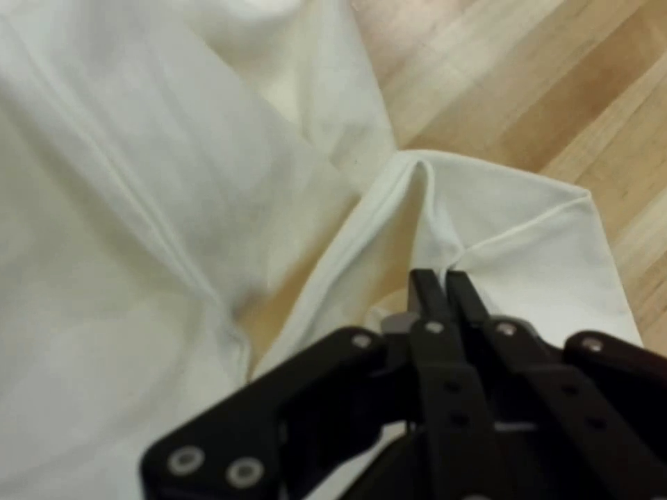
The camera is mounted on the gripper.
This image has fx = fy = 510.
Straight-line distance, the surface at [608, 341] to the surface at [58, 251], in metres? Approx. 0.199 metres
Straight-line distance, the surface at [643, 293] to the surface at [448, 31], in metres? Approx. 0.167 metres
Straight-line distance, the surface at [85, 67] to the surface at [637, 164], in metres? Approx. 0.252 metres
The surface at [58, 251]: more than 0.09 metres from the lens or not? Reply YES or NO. YES
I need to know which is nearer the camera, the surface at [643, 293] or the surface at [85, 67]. The surface at [85, 67]
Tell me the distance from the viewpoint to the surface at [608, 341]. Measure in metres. Approx. 0.117 metres
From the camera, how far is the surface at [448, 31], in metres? Approx. 0.223 metres
